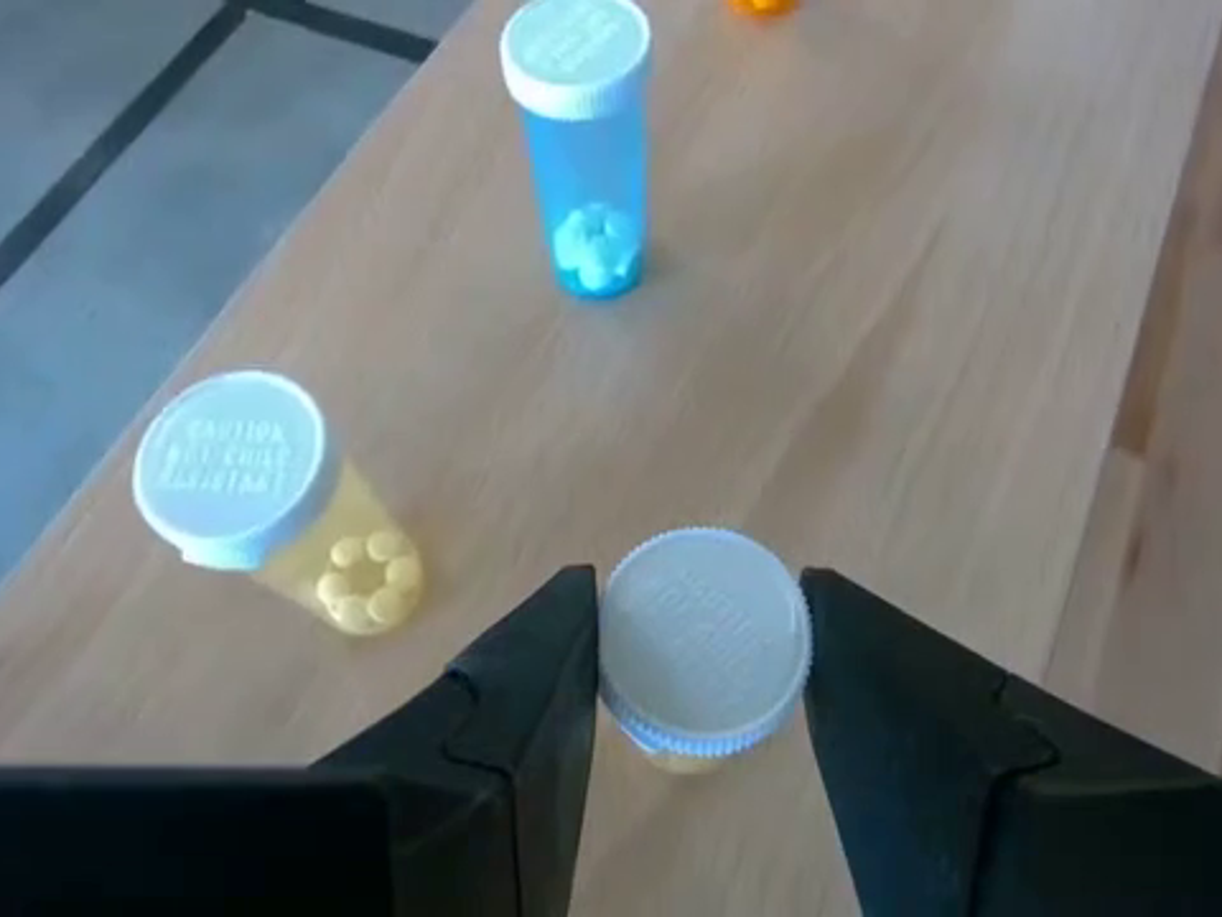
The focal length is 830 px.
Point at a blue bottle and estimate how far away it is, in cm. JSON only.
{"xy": [584, 149], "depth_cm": 15.3}
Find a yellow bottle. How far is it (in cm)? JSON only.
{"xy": [271, 500], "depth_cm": 10.9}
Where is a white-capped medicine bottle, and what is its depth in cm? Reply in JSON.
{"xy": [701, 645], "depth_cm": 9.4}
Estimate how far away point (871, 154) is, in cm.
20.9
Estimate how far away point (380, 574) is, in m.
0.159
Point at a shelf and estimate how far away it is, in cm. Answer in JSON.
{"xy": [912, 306], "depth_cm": 18.9}
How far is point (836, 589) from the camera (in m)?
0.098
